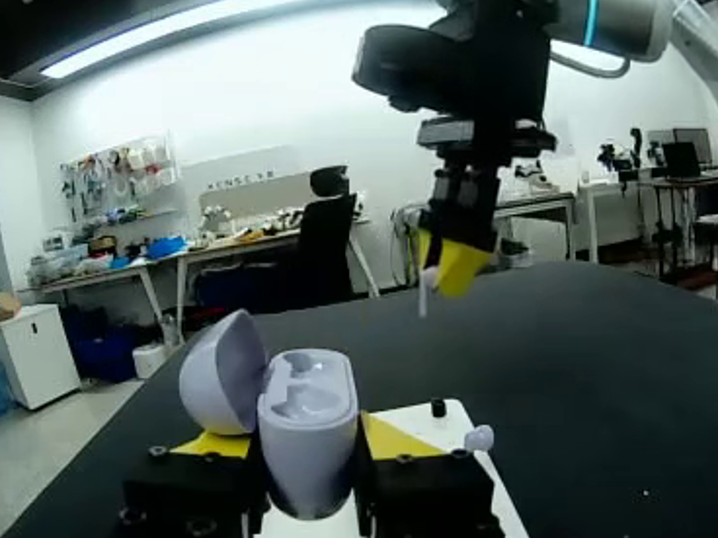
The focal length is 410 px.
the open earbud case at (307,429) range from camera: 8.5 cm.
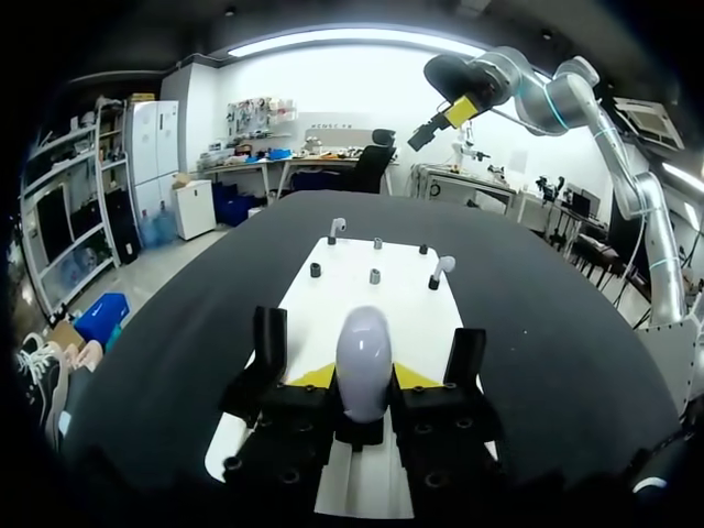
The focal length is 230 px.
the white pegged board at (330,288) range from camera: 21.7 cm.
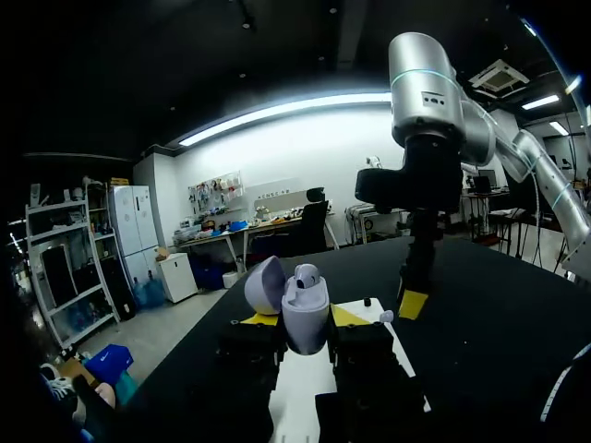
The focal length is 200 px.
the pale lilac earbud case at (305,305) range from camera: 9.2 cm.
